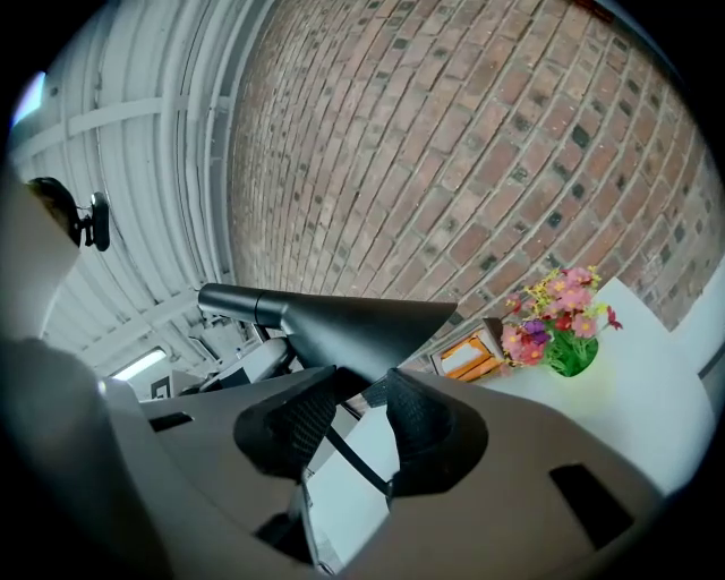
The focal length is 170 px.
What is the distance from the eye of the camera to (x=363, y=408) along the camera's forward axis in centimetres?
107.2

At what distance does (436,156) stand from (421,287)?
33.6cm

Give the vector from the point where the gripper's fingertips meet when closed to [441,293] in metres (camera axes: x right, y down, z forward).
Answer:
(0.222, -0.035, 0.344)

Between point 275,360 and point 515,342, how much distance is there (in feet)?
0.935

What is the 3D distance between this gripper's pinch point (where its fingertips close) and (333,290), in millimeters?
617

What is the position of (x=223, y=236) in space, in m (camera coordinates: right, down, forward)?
(-1.327, -0.488, 1.324)

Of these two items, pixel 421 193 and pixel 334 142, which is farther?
pixel 334 142

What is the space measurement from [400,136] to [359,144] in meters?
0.122

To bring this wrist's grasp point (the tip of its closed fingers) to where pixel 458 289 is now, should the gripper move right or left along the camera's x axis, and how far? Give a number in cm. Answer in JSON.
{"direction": "right", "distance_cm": 25.5}

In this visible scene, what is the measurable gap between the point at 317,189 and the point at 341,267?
0.293 m

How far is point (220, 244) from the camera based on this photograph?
1.349 meters

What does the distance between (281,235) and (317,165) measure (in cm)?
40.0

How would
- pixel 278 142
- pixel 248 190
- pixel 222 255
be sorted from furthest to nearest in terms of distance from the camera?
1. pixel 222 255
2. pixel 248 190
3. pixel 278 142

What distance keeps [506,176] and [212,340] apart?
3168mm

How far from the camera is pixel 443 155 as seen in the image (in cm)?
30.6

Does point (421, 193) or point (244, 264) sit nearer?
point (421, 193)

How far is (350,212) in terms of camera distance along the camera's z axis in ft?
1.664

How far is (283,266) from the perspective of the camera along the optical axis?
87.8 cm

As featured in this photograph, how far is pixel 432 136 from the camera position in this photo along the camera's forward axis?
0.975 feet

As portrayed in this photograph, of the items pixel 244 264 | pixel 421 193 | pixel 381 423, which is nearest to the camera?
pixel 421 193

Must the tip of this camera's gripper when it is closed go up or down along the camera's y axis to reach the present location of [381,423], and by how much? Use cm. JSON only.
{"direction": "down", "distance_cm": 56.9}

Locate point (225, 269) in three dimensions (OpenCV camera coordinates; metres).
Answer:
(-1.536, -0.206, 1.606)

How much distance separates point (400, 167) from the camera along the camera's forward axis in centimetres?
36.9

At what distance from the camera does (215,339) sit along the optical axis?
6.543ft

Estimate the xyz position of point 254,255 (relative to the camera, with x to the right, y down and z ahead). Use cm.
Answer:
(-76.4, -22.4, 106.9)

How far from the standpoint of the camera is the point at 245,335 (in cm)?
246.5

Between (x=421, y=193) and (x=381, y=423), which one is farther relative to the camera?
(x=381, y=423)
